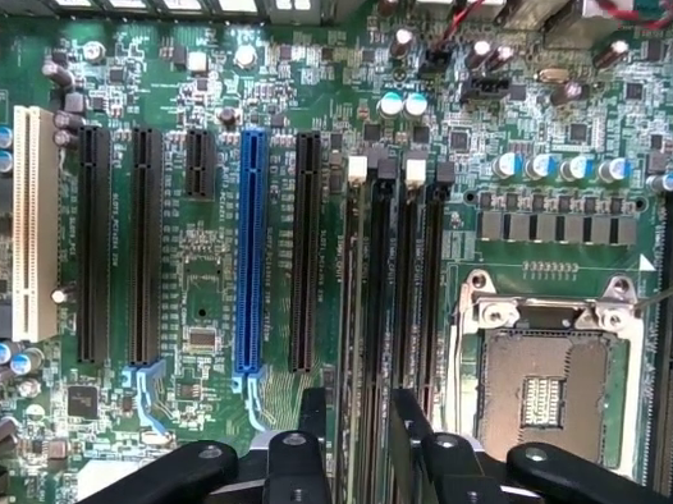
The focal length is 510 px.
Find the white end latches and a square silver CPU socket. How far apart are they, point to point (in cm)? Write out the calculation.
White end latches: at (356, 166), depth ≈ 17.7 cm
Square silver CPU socket: at (549, 379), depth ≈ 19.7 cm
Difference across the image ≈ 11.1 cm
Depth difference = 19.7 − 17.7 = 2.0 cm
Distance = √(difference across the image² + depth difference²) = √(11.1² + 2.0²) = 11.3 cm
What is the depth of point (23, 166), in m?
0.18
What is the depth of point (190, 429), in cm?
20.1
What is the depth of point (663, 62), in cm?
19.2
